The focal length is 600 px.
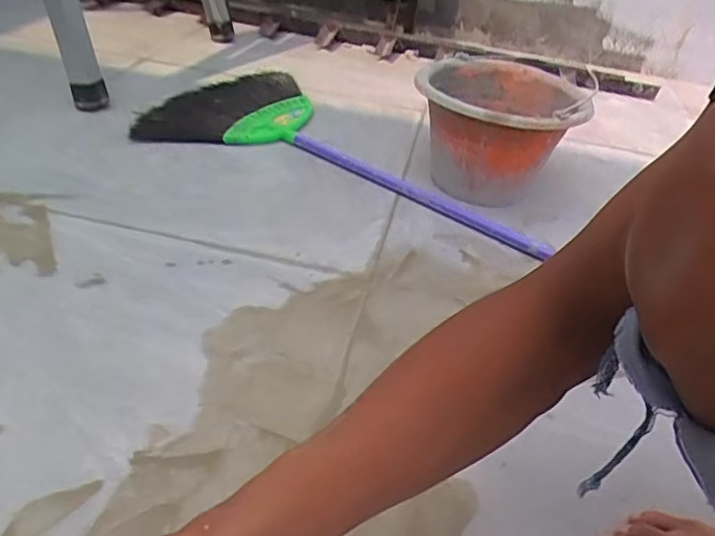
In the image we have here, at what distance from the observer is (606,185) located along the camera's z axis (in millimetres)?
1083

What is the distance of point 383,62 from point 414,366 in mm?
1250

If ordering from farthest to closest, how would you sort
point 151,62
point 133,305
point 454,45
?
point 454,45, point 151,62, point 133,305

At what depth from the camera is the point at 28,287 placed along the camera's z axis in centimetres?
64.5

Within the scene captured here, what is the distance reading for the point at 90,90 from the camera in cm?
101.8

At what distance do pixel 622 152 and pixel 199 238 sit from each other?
0.81m

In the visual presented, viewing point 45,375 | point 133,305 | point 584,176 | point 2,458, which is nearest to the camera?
point 2,458

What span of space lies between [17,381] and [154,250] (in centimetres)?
23.1

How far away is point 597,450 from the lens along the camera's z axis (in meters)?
0.55

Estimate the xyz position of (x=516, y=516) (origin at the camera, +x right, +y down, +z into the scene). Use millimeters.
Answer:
(131, 204, 495)

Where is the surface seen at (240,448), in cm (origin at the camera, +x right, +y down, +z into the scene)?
(-9.9, 15.3, 51.2)

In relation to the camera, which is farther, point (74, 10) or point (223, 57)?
point (223, 57)

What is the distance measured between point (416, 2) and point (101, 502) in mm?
1547

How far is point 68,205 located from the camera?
2.558 ft

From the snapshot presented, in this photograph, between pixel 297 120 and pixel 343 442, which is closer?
pixel 343 442

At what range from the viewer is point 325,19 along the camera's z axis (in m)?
1.58

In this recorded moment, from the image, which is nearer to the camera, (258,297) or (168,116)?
(258,297)

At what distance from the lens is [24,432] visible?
1.635 feet

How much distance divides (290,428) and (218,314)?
172mm

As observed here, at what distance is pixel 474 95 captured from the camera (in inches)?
39.76

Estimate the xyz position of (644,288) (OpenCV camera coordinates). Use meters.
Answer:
(0.108, 0.008, 0.226)

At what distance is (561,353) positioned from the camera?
0.36 metres

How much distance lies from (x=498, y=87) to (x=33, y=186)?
2.396 ft
